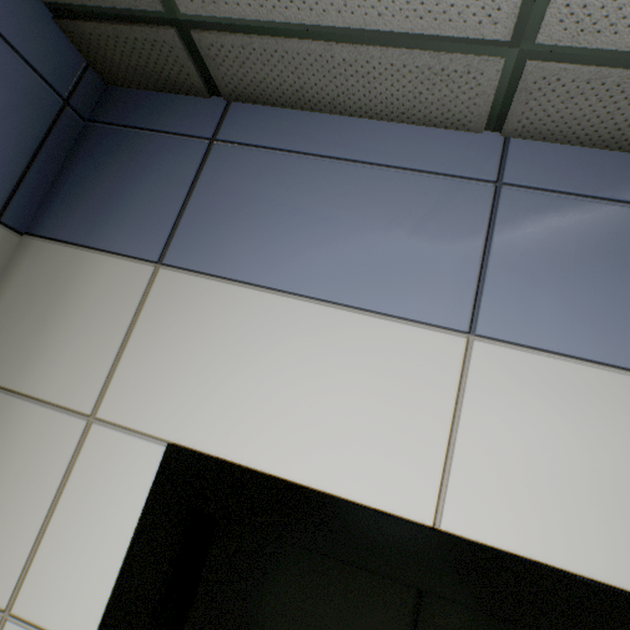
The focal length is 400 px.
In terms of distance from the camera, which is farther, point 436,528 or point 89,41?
point 89,41

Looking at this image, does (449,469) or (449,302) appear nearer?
(449,469)

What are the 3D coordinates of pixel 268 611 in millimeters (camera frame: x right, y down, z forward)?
(-117, 778, 1093)

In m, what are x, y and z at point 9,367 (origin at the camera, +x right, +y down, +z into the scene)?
(-0.95, 0.16, 1.33)

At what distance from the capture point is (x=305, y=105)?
1.39 metres

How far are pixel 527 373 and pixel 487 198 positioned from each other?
540mm

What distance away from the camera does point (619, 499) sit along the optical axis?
92 centimetres

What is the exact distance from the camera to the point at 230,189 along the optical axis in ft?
4.51

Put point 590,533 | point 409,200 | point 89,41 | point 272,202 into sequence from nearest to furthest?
point 590,533, point 409,200, point 272,202, point 89,41

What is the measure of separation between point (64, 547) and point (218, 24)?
1542mm

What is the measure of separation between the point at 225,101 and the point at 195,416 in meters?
1.13

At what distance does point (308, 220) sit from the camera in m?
1.28

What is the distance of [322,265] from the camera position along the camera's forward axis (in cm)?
123

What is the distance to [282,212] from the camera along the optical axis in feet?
4.30

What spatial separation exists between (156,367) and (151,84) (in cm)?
109

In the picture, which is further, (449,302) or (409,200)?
(409,200)

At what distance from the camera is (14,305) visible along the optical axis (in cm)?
139

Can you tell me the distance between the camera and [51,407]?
1260 millimetres

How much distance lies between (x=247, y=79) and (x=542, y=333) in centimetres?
125

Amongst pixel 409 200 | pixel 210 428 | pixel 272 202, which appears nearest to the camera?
pixel 210 428

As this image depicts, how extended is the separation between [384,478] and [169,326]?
30.4 inches

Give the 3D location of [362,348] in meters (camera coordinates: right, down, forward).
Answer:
(0.14, 0.09, 1.13)

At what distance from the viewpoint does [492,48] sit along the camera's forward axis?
0.99 metres
